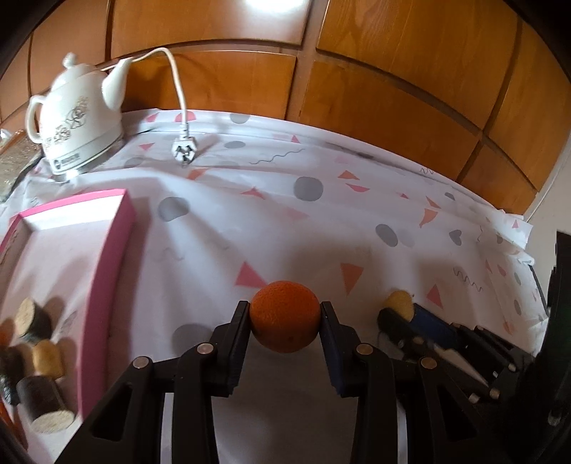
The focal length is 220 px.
How far off is the pink box at (x=107, y=271) from whoever took this picture? Tell me briefly. Roughly 11.7 cm from the viewpoint.
Find which of the orange at (x=284, y=316) and the table at (x=321, y=228) lies farther from the camera. Tell me briefly. The table, I'd say.
Pixel (x=333, y=411) and pixel (x=336, y=295): which of them is farther from the lens? Tell me briefly. Pixel (x=336, y=295).
I want to know how far pixel (x=454, y=304) is from the camera. Tell me briefly. Roughly 17.9 cm from the viewpoint.
What's the camera's distance to pixel (x=207, y=78)? Tell me briefly. Around 26.1 cm.
Figure out whether pixel (x=335, y=293) or pixel (x=177, y=157) is nearer the camera. Tell me briefly. Pixel (x=335, y=293) is the nearer one.
